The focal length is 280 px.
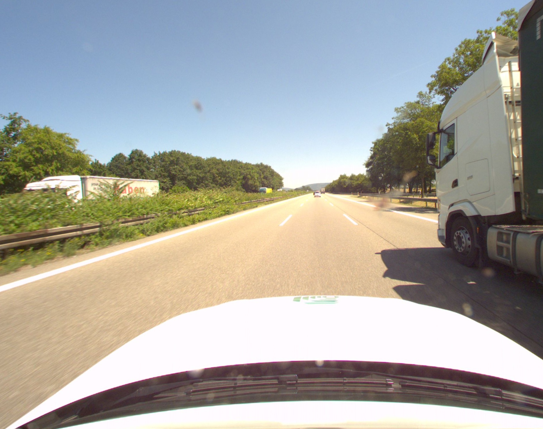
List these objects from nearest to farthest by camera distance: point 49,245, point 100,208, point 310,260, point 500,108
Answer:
point 500,108, point 310,260, point 49,245, point 100,208

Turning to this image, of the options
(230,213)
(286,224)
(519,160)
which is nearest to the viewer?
(519,160)

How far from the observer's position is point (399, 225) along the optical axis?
458 inches

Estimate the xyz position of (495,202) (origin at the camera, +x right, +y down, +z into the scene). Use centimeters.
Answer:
(367, -18, 415)

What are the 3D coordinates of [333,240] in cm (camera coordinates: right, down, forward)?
(198, 79, 876)

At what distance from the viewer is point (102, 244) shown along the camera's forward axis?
9619 millimetres

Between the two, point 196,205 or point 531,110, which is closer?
point 531,110

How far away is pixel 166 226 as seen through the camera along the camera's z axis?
42.1 feet

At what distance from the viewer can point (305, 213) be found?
65.6 ft

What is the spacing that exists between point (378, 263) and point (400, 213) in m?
13.4

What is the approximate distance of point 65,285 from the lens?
548cm

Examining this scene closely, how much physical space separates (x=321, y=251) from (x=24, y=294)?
5.42 m

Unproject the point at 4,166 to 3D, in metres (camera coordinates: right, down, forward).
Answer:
(-28.26, -5.28, 34.65)

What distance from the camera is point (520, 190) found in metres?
3.48

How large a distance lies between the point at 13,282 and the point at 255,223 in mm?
9550

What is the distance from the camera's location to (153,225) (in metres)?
11.8

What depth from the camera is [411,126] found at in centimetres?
3327

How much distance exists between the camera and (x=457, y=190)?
5.34 m

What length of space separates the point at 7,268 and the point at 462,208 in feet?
30.4

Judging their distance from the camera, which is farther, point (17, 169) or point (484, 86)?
point (17, 169)

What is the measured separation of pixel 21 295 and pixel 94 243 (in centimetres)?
457

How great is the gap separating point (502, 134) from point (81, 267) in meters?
8.43

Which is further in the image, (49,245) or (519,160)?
(49,245)
